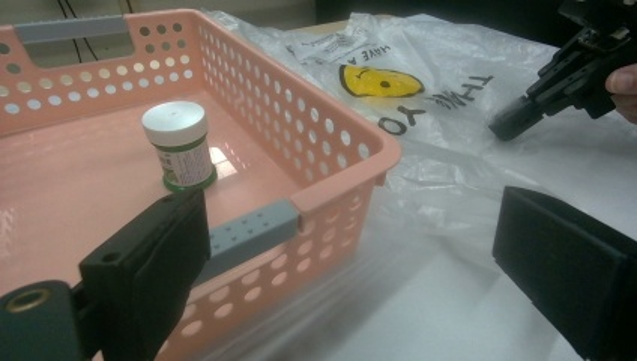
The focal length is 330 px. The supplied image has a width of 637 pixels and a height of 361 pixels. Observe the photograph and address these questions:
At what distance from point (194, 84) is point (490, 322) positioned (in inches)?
13.47

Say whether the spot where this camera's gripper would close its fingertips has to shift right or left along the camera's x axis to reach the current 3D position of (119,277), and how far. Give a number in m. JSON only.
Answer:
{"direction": "left", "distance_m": 0.044}

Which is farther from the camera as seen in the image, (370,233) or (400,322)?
(370,233)

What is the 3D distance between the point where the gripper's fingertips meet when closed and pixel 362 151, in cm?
6.6

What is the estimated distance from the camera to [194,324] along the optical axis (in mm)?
144

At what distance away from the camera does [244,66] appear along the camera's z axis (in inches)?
10.34

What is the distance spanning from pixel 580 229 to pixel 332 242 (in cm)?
12.4

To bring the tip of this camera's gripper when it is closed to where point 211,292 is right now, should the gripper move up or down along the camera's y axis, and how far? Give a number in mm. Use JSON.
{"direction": "down", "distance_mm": 40}

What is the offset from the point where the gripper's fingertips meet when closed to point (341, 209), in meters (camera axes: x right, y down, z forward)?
(0.002, 0.007, 0.051)

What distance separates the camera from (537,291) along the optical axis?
7.7cm

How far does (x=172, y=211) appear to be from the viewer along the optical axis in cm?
7.4

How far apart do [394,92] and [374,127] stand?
0.220 m

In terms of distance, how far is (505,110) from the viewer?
31.3 cm

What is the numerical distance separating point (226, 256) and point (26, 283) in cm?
15.9

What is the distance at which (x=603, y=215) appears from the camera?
0.813 ft

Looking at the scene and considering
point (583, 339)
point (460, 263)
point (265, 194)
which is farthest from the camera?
point (265, 194)

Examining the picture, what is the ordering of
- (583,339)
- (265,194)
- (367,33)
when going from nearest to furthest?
1. (583,339)
2. (265,194)
3. (367,33)

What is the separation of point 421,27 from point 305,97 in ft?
1.428

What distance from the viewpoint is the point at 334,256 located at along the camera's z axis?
190mm

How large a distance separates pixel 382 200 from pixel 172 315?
0.640ft

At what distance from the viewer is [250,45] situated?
251mm

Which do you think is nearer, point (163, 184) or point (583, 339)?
point (583, 339)

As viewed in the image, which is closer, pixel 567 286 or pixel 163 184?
pixel 567 286

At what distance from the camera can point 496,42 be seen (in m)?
0.499

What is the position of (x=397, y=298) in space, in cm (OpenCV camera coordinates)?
(4.6, 6.9, 19.0)

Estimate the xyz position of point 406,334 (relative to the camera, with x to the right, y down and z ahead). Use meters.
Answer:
(0.047, 0.083, 0.175)

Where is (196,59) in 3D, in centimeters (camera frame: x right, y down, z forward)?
(-12.9, -12.8, 34.2)
